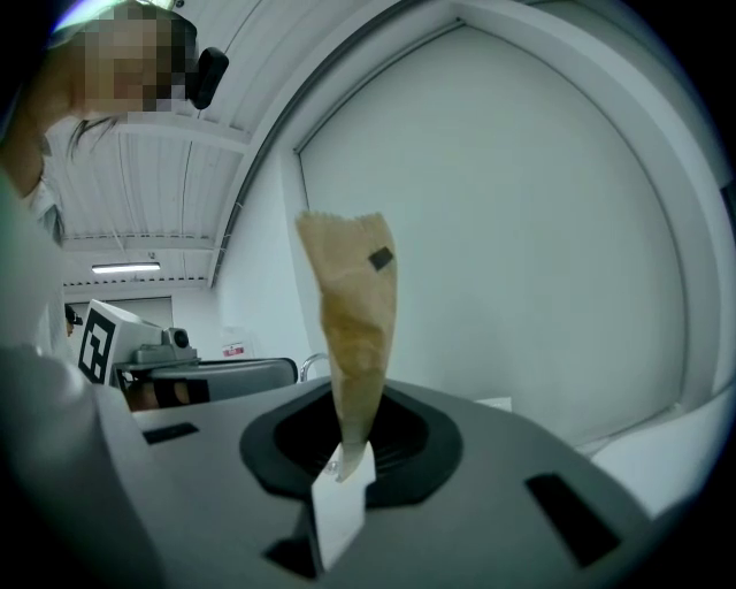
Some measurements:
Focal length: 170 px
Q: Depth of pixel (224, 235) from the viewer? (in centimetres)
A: It's roughly 222.9 centimetres from the lens.
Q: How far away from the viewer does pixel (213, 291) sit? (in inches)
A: Roughly 146.6 inches from the viewpoint.
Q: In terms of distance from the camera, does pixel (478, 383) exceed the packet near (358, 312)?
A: yes
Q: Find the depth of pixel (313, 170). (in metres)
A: Its depth is about 1.110 metres.
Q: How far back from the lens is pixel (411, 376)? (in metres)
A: About 0.670 metres.
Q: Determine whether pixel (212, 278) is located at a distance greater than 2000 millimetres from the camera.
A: yes
